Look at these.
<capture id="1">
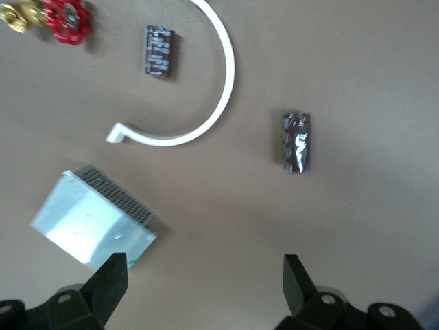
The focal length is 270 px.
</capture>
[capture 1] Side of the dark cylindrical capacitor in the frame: right.
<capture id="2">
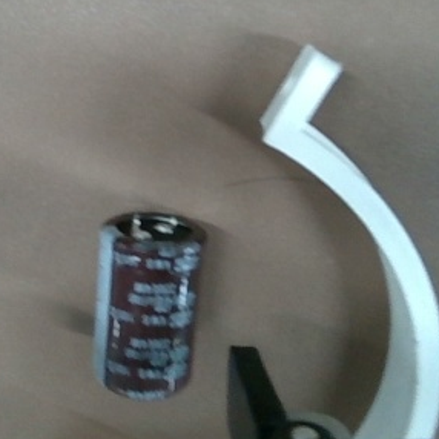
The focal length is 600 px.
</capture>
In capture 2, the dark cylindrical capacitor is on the left.
